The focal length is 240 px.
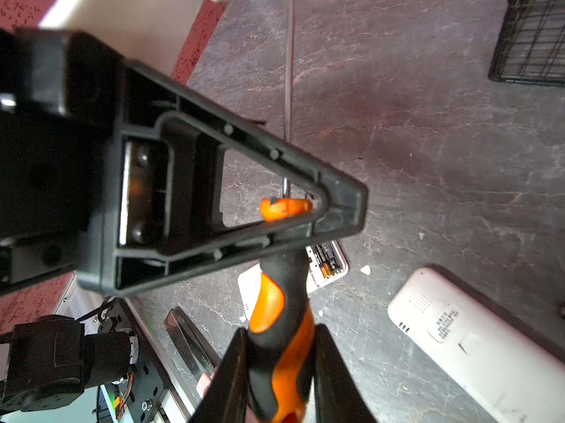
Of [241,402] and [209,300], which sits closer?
[241,402]

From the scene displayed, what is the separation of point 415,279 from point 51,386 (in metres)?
0.381

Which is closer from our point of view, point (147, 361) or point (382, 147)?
point (382, 147)

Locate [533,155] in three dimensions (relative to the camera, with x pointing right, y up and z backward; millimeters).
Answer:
(209, 44, -203)

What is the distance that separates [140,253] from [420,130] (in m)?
0.278

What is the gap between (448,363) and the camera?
0.183 meters

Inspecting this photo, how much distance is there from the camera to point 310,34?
1.230ft

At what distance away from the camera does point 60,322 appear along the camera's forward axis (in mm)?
282

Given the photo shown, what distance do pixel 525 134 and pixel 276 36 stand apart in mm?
379

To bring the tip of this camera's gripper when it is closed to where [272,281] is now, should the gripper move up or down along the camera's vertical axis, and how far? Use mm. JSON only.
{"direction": "up", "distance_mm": 26}

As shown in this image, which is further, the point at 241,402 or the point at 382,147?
the point at 382,147

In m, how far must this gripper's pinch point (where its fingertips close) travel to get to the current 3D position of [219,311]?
0.246

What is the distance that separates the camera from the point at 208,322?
1.051 ft

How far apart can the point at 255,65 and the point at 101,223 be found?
432 millimetres

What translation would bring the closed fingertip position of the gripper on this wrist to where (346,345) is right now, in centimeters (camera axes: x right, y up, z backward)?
(6.5, -7.2, -13.7)

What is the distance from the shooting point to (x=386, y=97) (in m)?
0.282

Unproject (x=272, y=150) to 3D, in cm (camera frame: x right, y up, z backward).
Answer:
(-0.3, 1.8, -7.4)

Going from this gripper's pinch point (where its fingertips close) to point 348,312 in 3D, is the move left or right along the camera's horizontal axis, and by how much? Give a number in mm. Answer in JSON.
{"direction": "right", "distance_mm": 68}

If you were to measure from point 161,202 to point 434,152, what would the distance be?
0.843ft

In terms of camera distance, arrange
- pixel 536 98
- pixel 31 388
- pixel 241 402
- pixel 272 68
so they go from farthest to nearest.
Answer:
pixel 272 68
pixel 31 388
pixel 536 98
pixel 241 402

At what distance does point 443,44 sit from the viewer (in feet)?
0.871

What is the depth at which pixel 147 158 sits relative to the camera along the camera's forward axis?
68 mm

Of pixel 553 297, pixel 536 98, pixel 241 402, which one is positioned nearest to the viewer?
pixel 241 402

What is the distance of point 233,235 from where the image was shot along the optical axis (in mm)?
75

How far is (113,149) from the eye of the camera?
0.065 meters

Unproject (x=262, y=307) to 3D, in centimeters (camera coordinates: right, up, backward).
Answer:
(-0.7, -3.1, -8.3)
